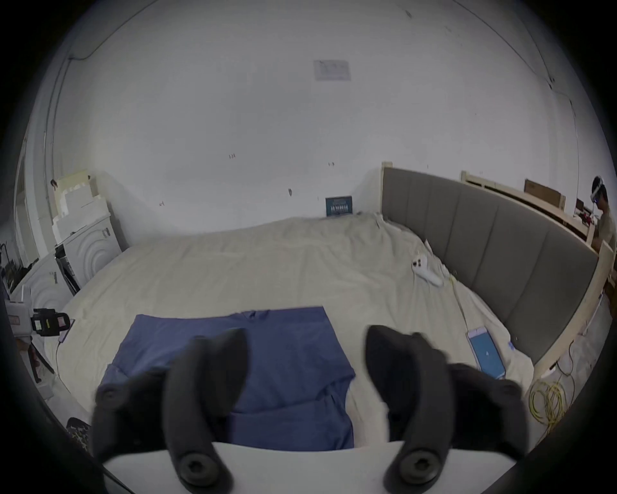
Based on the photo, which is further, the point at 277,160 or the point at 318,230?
the point at 277,160

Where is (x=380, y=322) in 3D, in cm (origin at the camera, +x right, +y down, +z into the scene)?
(17.6, 18.3, 40.2)

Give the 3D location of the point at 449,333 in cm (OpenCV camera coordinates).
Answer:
(33.8, 20.8, 32.3)

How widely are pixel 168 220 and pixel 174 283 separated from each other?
80.5cm

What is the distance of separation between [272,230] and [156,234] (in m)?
1.02

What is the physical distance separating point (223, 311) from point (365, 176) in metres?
1.09

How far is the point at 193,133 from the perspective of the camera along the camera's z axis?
869mm

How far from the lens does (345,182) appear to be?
43.76 inches

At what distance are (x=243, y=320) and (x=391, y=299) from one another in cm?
40.5

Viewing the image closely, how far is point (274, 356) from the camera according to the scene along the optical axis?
35.1cm

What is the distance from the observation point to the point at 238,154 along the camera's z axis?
97.7cm

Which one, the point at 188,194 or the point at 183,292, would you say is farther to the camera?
the point at 188,194

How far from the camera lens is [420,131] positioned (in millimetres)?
958

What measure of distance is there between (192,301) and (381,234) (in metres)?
0.80

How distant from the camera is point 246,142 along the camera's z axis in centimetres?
94.8

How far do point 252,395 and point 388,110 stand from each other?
4.849 feet

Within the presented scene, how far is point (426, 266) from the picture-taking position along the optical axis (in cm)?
50.2

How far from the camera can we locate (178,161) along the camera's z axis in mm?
933

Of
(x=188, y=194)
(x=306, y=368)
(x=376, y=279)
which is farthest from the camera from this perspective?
(x=188, y=194)

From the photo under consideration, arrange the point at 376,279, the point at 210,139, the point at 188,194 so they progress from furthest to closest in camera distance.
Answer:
the point at 188,194 > the point at 210,139 > the point at 376,279

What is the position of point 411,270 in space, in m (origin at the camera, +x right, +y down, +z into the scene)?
(0.345, 0.077, 0.548)

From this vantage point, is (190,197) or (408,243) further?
(190,197)

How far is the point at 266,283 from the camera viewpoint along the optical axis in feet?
1.91
